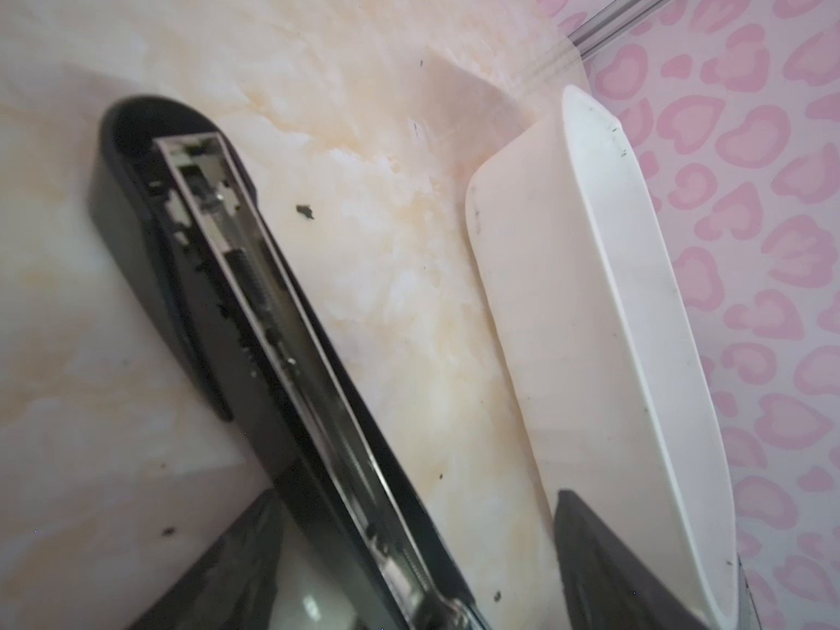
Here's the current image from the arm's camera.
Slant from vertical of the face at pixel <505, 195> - 9°
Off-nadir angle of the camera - 49°
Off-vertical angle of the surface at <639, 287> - 3°
